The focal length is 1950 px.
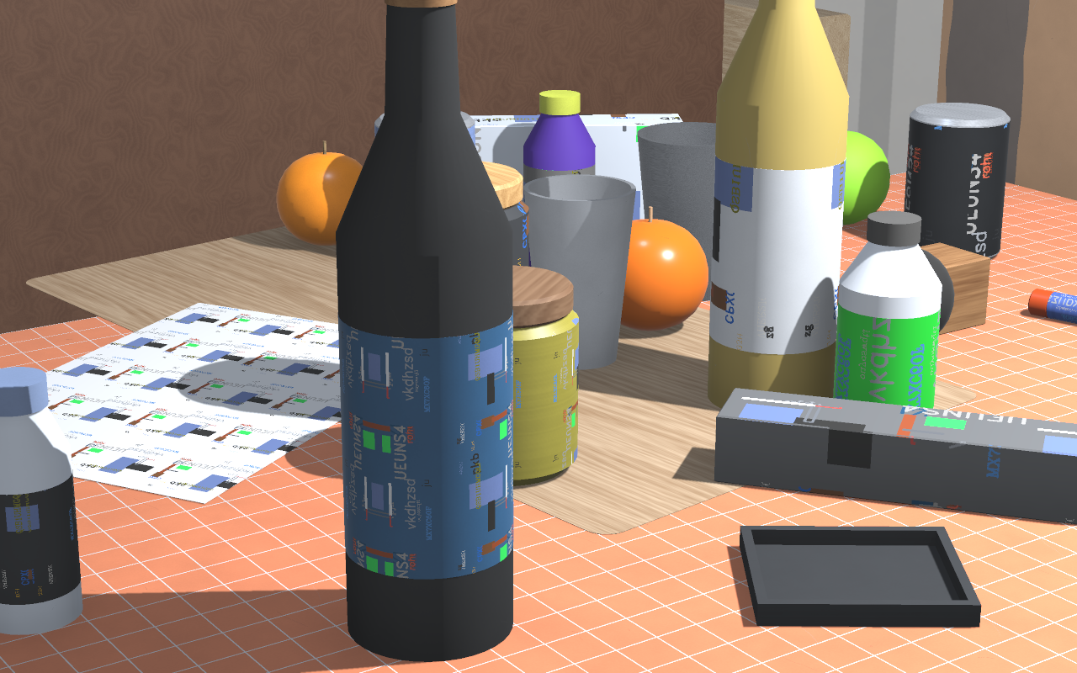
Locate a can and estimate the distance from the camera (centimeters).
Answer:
(958,174), 144.2 centimeters

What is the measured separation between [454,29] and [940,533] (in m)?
0.361

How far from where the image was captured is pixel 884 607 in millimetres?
890

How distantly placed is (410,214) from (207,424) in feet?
1.236

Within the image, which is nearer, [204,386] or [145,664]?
[145,664]

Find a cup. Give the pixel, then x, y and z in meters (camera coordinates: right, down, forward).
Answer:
[586, 251], at (0.029, -0.053, 1.201)

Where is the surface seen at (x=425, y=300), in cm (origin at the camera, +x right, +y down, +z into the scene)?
(-4.7, -1.5, 80.7)

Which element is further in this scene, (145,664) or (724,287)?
(724,287)

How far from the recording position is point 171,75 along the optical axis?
1.688 meters

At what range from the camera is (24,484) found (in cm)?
86.1

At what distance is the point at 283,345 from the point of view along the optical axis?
4.189 ft

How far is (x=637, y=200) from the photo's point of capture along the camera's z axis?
149.2 cm

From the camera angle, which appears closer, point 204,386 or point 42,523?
point 42,523

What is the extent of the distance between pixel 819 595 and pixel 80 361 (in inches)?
21.53

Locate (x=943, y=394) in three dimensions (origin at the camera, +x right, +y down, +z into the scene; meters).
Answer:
(0.247, 0.036, 1.190)

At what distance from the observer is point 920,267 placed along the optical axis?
109.3 centimetres

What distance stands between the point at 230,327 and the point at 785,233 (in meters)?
0.404

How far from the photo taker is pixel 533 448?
1040 mm

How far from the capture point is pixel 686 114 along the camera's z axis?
202.9 cm
